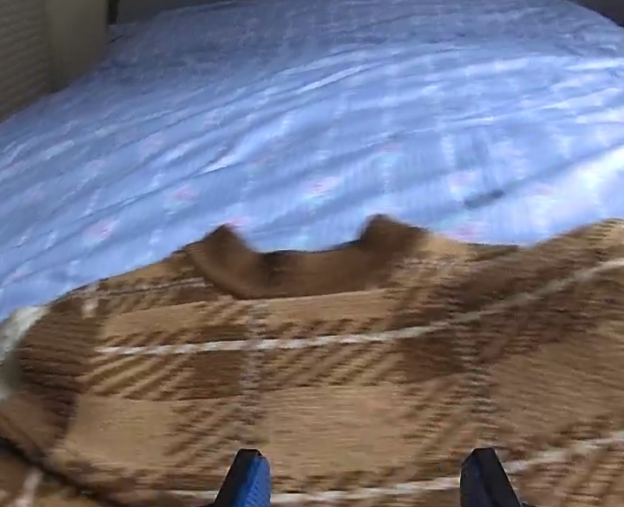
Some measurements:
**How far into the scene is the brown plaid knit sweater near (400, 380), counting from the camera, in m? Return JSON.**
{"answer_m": 0.220}

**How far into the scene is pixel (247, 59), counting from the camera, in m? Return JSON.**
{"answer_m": 0.980}

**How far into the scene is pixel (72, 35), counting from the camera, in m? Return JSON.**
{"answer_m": 2.039}

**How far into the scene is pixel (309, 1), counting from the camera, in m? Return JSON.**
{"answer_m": 1.380}

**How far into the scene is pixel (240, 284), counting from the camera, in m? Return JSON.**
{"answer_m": 0.286}

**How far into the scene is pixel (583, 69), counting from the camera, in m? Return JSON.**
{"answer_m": 0.746}

